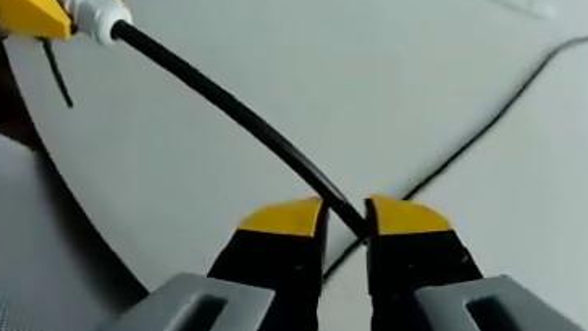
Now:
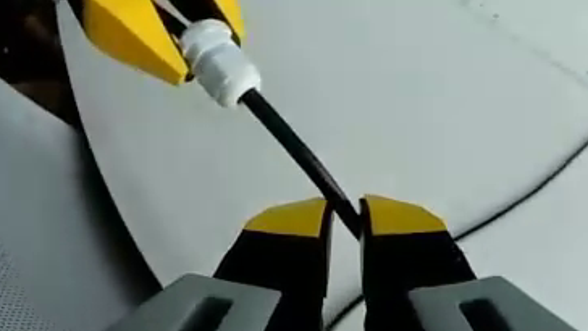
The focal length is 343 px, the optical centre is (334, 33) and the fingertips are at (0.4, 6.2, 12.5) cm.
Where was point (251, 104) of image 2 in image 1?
[137, 44]
